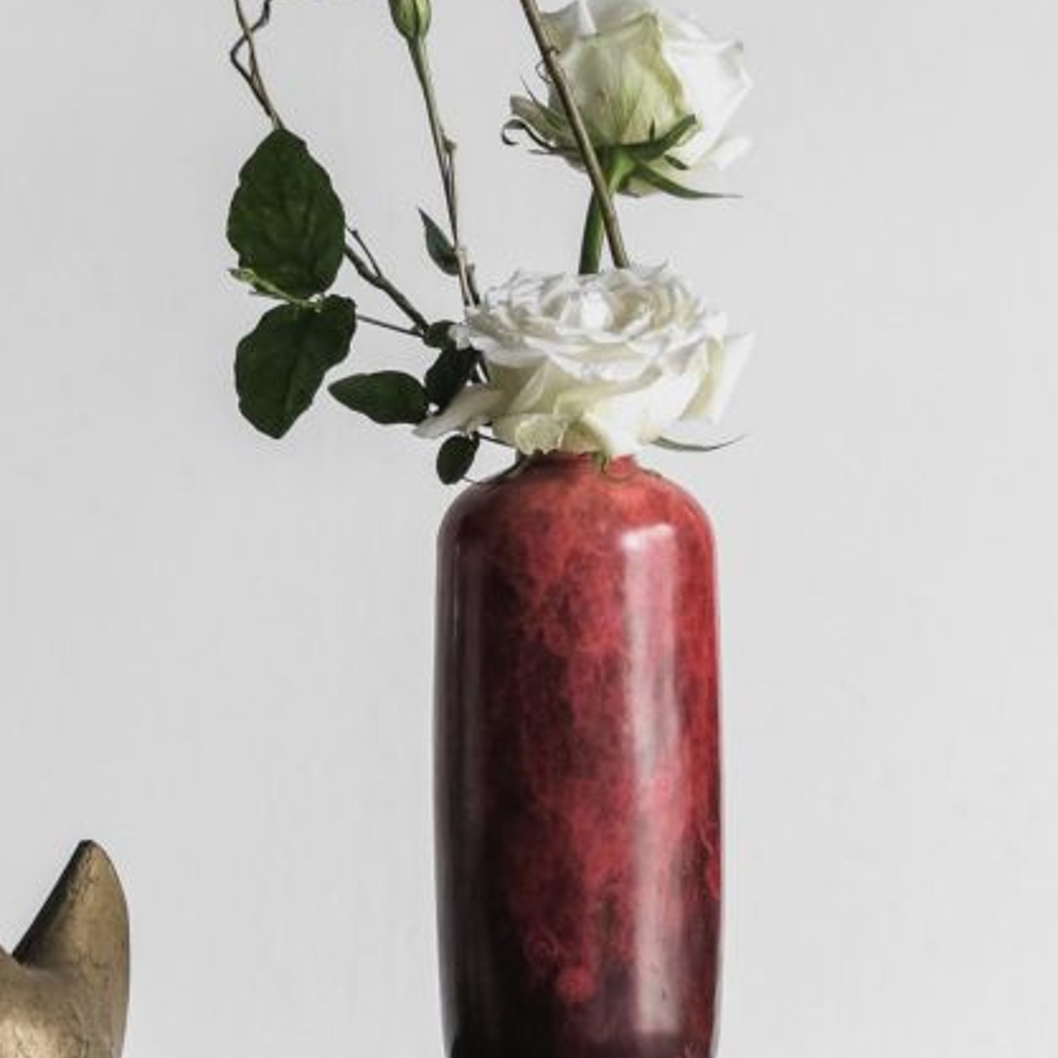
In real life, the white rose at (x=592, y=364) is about 76 millimetres long.
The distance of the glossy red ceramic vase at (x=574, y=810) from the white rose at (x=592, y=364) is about 102 millimetres.
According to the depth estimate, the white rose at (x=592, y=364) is 904 millimetres from the camera.
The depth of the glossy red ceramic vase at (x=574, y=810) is 915 millimetres.
